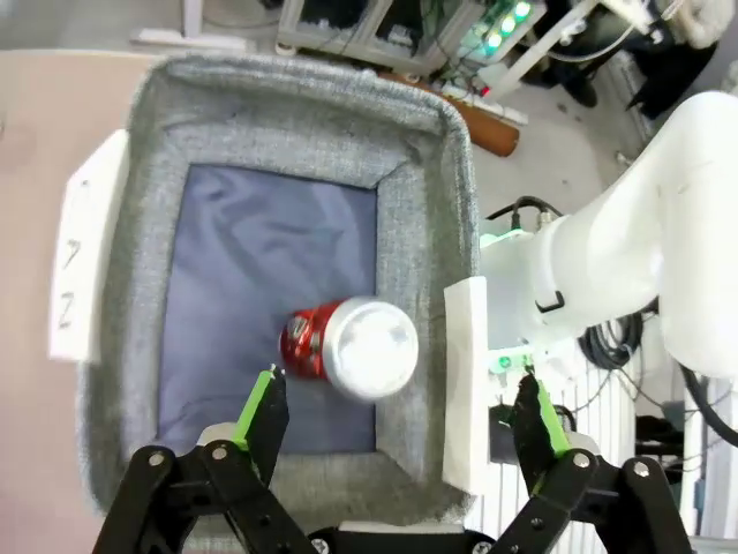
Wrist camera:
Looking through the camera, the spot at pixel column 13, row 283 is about 23.5 cm away.
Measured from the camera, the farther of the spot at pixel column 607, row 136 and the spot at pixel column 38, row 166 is the spot at pixel column 607, row 136.
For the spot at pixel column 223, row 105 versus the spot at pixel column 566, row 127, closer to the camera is the spot at pixel column 223, row 105.
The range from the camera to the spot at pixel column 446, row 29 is 123.1 cm.
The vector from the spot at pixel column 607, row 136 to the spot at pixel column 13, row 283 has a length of 242.9 cm.
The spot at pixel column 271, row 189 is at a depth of 31.9 cm.
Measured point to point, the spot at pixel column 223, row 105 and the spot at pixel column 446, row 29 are 127.1 cm apart.
